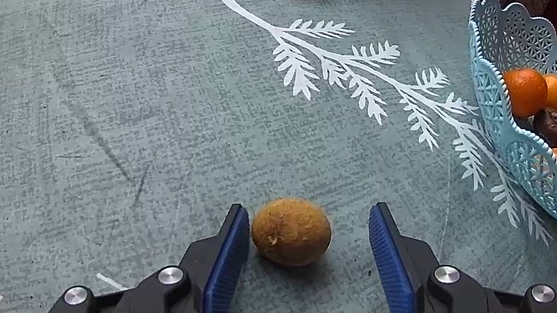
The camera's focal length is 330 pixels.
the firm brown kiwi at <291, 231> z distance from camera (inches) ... 4.3
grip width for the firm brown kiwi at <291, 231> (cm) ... 2.8
